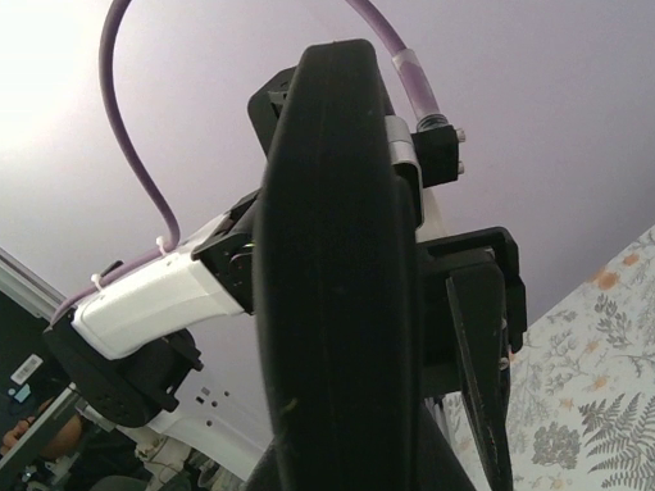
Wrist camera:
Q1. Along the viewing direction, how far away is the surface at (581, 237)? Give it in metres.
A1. 0.775

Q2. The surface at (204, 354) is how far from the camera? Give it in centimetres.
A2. 89.4

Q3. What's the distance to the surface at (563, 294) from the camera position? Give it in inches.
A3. 31.9

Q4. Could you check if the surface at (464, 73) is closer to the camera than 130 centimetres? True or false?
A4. true

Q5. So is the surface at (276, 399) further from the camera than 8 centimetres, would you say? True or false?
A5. false

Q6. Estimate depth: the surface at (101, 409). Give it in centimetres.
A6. 49.9

